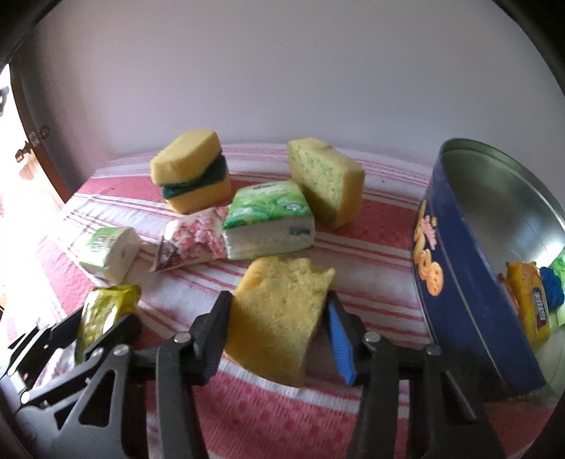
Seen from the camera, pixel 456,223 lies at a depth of 3.1 inches.
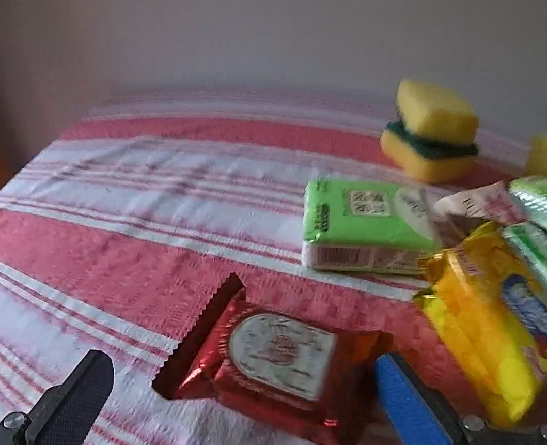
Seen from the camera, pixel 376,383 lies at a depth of 3.9 inches.
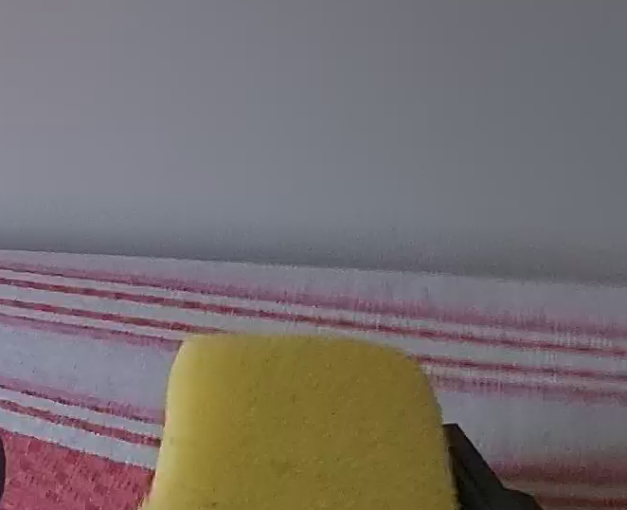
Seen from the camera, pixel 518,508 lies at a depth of 3.5 inches.
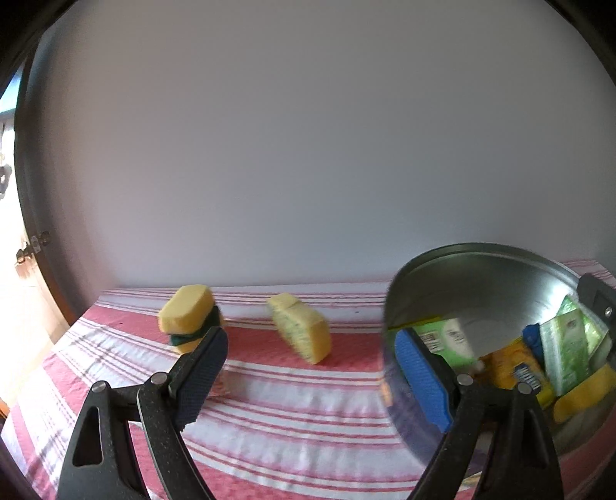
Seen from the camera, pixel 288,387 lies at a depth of 7.6 inches.
